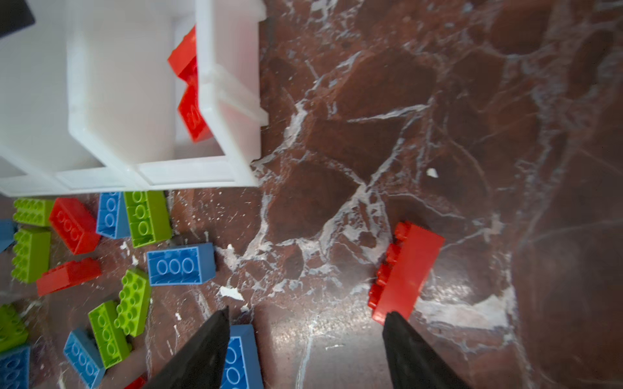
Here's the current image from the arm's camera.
(1) Suppose the red lego at (x=403, y=272) stays put and the light blue brick at (x=182, y=265) gets nudged toward it. Seen from the camera, does the light blue brick at (x=182, y=265) slide right or left?
Solution: right
(2) To help someone find the light blue brick at (x=182, y=265), should I tell them to look right of the red lego at (x=403, y=272) in the image?
Solution: no
